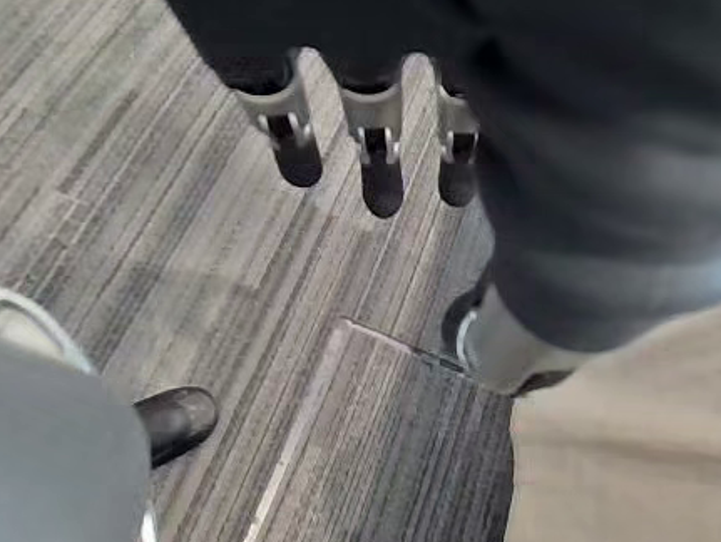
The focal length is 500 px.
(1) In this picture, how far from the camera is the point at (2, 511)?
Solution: The point at (2, 511) sits about 13.4 cm away.
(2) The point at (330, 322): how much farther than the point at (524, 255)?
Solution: The gap is 55.5 cm.
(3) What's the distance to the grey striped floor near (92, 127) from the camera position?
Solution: 62.1 cm from the camera.
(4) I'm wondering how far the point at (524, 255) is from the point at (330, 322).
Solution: 56.1 cm or so.
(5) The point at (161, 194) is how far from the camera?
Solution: That's 61.8 cm.
